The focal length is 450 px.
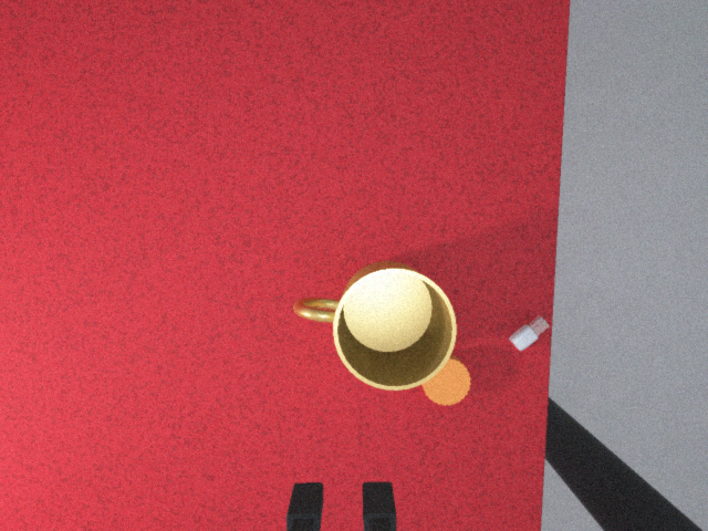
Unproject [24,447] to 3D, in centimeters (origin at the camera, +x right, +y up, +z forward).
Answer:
(-32.8, -18.1, 44.6)

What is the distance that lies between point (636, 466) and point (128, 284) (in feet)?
4.118

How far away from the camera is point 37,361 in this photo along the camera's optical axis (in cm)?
44.0

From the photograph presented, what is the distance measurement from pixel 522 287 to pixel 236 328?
277 mm

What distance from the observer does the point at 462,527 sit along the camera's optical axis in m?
0.440

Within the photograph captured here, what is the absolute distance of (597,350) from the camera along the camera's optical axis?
110.7cm

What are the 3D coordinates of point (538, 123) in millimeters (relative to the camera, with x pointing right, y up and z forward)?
(170, 132, 414)

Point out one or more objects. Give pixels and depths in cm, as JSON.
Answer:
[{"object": "plug", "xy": [529, 333], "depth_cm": 41.2}, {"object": "cap", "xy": [448, 383], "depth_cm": 41.0}, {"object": "mug", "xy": [388, 325], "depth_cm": 42.5}]

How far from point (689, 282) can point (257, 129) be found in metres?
1.144

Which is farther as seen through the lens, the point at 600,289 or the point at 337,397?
the point at 600,289

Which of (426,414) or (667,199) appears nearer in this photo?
(426,414)

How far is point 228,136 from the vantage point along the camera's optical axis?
0.421 m

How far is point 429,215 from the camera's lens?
42.2 centimetres

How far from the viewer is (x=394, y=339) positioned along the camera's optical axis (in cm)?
42.6

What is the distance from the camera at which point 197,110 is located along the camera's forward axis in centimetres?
42.0

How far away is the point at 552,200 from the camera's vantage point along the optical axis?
0.418 m

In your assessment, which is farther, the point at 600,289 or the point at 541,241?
the point at 600,289

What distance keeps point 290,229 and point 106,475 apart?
0.307 metres
